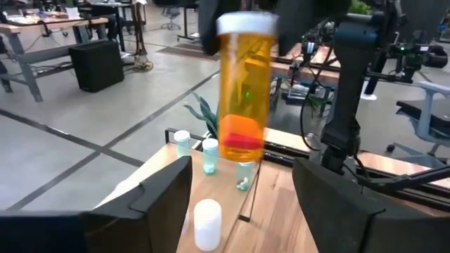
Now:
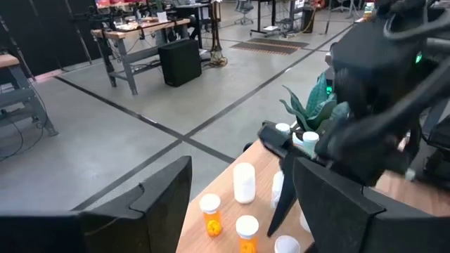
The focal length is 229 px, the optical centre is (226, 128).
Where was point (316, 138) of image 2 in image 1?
[216, 145]
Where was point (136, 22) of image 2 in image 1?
[37, 15]
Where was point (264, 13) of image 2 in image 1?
[191, 20]
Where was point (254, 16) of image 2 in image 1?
[181, 22]
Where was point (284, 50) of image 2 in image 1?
[211, 57]
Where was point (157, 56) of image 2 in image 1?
[68, 57]
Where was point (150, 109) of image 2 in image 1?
[60, 119]
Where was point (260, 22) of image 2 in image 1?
[187, 29]
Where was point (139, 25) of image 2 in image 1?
[41, 20]
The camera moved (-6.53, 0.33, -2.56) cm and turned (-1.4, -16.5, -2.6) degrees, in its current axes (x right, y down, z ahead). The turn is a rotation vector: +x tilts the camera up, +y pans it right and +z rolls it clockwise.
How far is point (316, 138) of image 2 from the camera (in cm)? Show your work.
Match in image 1: (216, 145)
Lens distortion: small
Corrected for the turn = (216, 145) rotated by (1.4, 16.5, 2.6) degrees = (282, 141)
Disparity in x = 282 - 316 = -34 px
Pixels from centre = 282 - 226 = 56 px
Depth = (focal length * move right - pixels from centre * move ahead) / disparity = (229 * (-6.53) - 56 * (-2.56)) / (-34) = (-1495.37 - (-143.36)) / (-34) = -1352.01 / (-34) = 39.8 cm
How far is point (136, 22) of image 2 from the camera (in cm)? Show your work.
Match in image 1: (37, 15)
Lens distortion: small
Corrected for the turn = (37, 15) rotated by (1.4, 16.5, 2.6) degrees = (132, 21)
Disparity in x = 132 - 136 = -4 px, too small to triangulate
Estimated depth ~ 339.1 cm
